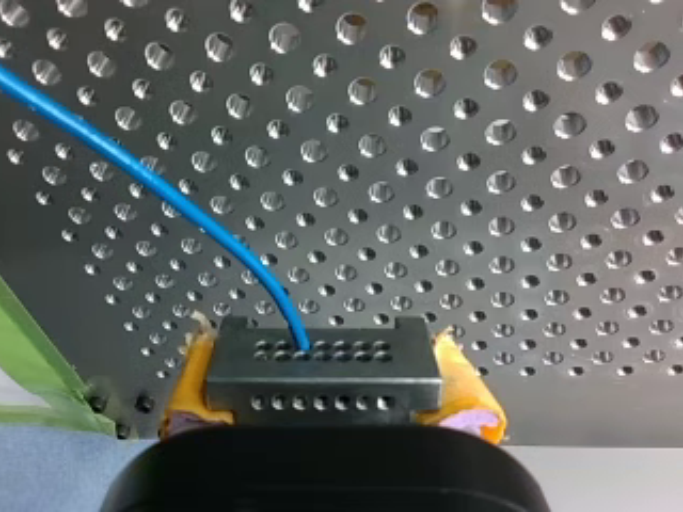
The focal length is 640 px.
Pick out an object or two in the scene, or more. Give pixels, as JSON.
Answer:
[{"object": "blue cable", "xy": [122, 161]}, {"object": "grey connector block", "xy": [323, 363]}]

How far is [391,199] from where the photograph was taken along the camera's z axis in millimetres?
230

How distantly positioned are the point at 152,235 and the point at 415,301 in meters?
0.111

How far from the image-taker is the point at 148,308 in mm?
292

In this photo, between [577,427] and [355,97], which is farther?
[577,427]

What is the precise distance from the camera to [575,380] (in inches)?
11.66

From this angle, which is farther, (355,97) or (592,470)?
(592,470)

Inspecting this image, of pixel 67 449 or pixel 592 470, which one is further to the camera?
pixel 67 449

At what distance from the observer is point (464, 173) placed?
21.9cm

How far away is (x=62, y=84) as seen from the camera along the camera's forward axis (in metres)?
0.209

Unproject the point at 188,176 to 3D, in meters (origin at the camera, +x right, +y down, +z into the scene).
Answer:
(-0.055, -0.029, 0.232)

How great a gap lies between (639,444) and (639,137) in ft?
0.630

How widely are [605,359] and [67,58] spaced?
0.243 meters

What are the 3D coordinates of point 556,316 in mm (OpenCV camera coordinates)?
(87, 25, 266)

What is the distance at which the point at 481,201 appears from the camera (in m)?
0.227

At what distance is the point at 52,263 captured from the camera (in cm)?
27.6

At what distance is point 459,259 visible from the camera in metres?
0.248

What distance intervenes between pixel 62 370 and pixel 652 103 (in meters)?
0.300
